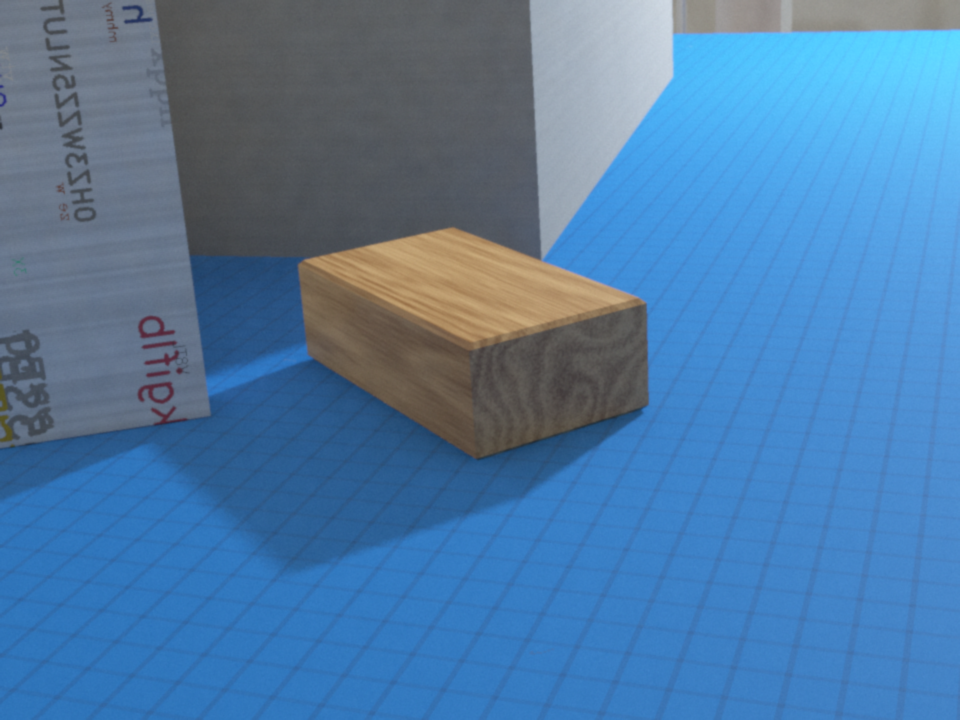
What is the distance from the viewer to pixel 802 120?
745 mm

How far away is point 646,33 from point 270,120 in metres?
0.305

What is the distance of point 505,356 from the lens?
36.2cm

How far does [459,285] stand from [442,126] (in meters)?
0.139

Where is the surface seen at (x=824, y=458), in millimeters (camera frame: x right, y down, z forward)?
(86, 25, 357)

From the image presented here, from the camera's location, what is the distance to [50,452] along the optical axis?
1.278 ft

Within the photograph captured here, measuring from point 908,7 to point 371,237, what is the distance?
3.398 m

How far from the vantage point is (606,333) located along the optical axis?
1.238ft

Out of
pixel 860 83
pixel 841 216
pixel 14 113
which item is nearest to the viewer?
pixel 14 113

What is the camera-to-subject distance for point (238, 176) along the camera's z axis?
1.810ft

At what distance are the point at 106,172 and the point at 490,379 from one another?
11.6cm

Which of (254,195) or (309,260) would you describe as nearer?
(309,260)

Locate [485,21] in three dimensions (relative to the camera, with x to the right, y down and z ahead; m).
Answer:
(0.002, -0.120, 0.506)

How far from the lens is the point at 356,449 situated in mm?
379

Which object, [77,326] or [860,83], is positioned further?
[860,83]

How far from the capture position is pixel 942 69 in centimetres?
86.2

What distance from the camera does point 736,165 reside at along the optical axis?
659 millimetres

